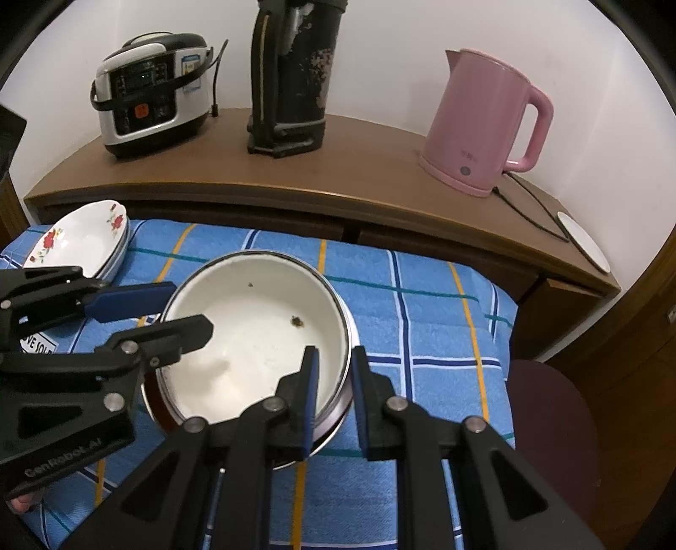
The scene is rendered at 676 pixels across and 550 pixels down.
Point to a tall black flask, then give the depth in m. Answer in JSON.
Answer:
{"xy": [292, 85], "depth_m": 0.245}

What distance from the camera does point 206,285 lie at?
0.148 m

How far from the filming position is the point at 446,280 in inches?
10.97

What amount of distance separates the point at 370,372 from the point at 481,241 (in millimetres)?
291

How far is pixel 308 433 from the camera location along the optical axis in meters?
0.073

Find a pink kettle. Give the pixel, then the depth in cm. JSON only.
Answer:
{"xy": [486, 127], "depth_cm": 27.0}

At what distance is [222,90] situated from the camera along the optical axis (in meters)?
0.461

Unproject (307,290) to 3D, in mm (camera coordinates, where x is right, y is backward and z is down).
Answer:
(-14, -154, 1)

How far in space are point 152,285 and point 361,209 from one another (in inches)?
9.02

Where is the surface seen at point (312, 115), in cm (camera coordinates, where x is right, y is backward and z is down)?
(-2.4, -29.5, -23.7)

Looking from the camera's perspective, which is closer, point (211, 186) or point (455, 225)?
point (211, 186)

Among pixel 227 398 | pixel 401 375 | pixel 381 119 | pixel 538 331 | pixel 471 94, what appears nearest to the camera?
pixel 227 398

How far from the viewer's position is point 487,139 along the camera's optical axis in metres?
0.282

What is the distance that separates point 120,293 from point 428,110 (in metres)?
0.677

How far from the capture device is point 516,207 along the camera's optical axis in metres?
0.374

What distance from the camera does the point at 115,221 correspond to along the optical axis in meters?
0.217

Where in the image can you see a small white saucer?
(583, 241)

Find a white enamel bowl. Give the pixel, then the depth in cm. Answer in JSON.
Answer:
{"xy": [254, 334], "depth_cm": 16.8}

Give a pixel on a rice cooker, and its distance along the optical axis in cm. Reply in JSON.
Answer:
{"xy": [148, 110], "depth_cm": 24.1}

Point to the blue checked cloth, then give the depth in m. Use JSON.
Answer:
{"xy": [423, 317], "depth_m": 0.240}

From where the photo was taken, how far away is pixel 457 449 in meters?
0.064

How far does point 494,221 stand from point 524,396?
321mm

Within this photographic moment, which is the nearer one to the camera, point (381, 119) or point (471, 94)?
point (471, 94)
